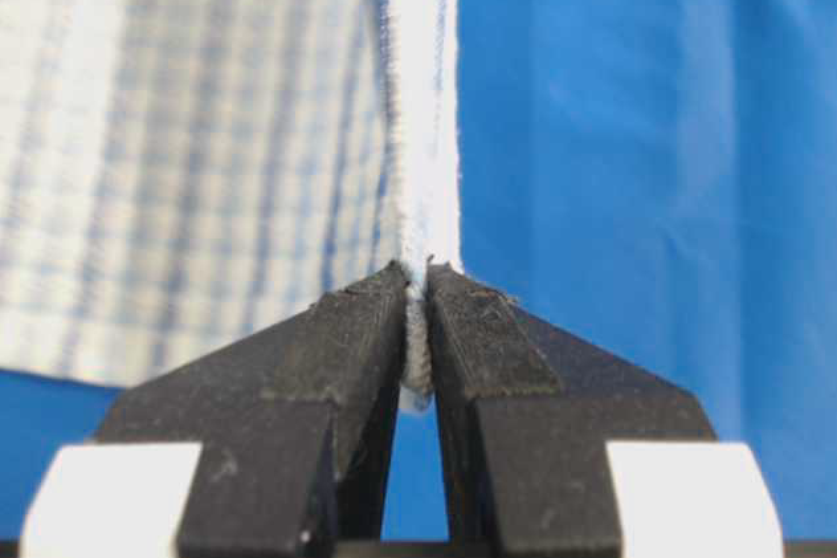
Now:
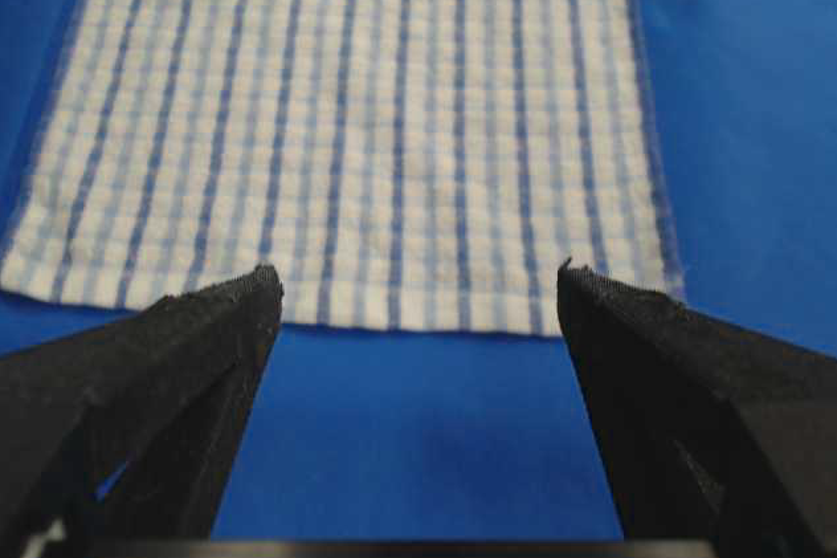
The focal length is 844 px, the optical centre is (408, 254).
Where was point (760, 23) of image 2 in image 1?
out of view
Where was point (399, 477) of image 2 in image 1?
out of view
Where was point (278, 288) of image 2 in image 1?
moved
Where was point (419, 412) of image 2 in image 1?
out of view
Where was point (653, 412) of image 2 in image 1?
on the gripper
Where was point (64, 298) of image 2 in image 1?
out of view
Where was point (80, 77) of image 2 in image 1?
out of view
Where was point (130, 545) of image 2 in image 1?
on the gripper
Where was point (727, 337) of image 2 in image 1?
on the gripper
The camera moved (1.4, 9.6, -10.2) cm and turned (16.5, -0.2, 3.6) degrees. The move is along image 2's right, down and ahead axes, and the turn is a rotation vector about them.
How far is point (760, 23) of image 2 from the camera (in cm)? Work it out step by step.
Match in image 1: out of view, so can't triangulate
Estimated depth: about 37.1 cm
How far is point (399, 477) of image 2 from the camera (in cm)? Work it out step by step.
Match in image 1: out of view, so can't triangulate
Estimated depth: about 28.3 cm
